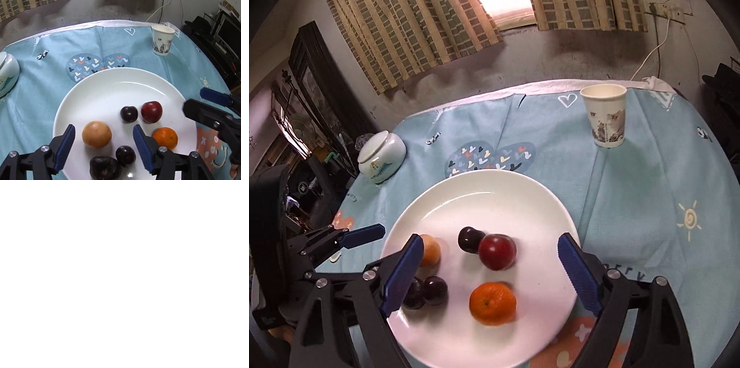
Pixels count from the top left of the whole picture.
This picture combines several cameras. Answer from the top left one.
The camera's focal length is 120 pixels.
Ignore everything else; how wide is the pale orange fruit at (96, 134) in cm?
4.4
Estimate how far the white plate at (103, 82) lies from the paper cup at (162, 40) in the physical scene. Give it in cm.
21.2
